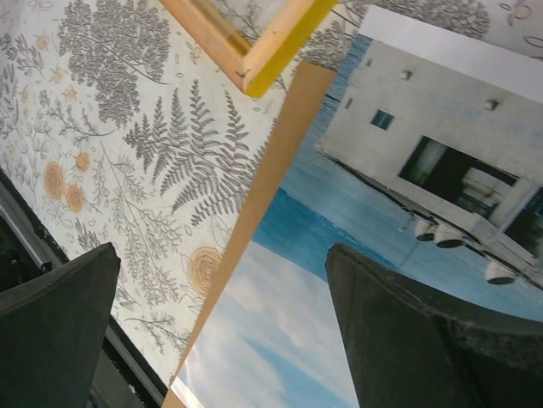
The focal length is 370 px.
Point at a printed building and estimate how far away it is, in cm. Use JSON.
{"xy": [461, 143], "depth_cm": 17.2}
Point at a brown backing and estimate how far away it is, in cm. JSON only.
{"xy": [314, 77], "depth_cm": 21.1}
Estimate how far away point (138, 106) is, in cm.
30.2
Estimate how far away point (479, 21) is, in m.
0.165
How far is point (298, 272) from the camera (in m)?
0.226
